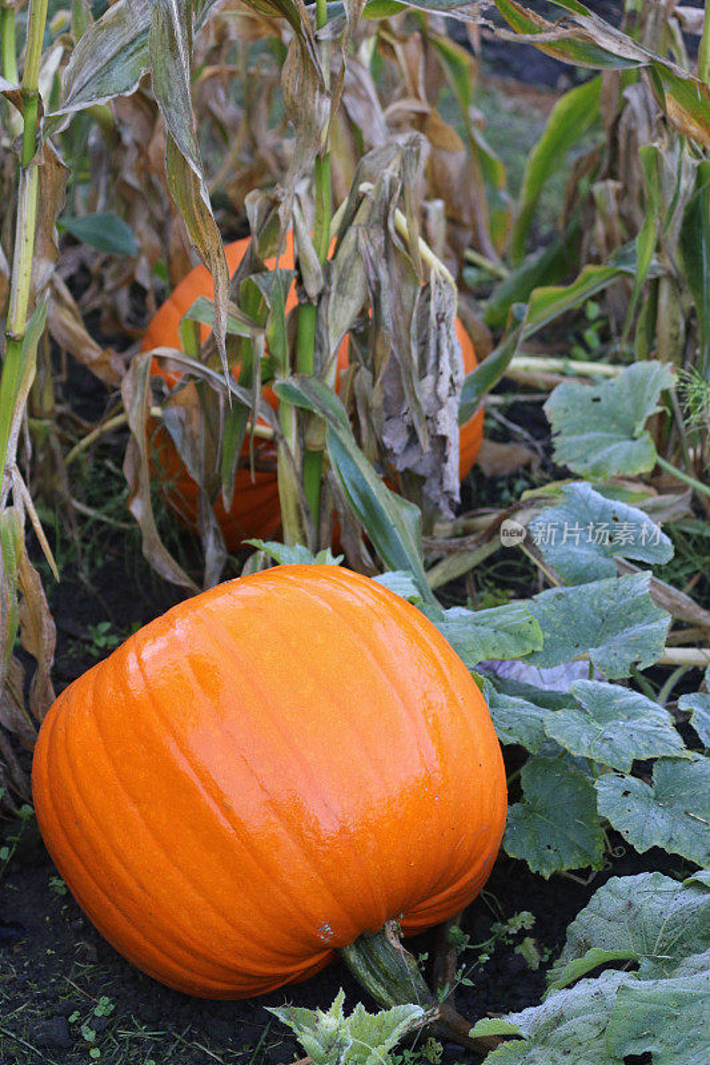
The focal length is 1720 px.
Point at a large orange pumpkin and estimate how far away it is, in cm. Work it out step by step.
Pixel: (272, 782)
Edge pixels: (52, 853), (484, 710)
Size in the image = sqrt((484 - 52)^2 + (853 - 710)^2) = 455 px
Actual size ≈ 35.9 cm
Depth = focal length * actual size / size in the image = 1720 * 35.9 / 455 = 135.7 cm
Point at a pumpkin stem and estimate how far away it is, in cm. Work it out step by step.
Pixel: (405, 984)
Edge pixels: (355, 941), (481, 1052)
Size in the image = sqrt((481 - 355)^2 + (1052 - 941)^2) = 168 px
Actual size ≈ 13.4 cm
Depth = focal length * actual size / size in the image = 1720 * 13.4 / 168 = 137.2 cm
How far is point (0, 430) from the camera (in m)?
1.549
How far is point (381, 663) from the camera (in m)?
1.390
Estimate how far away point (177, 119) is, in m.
1.377
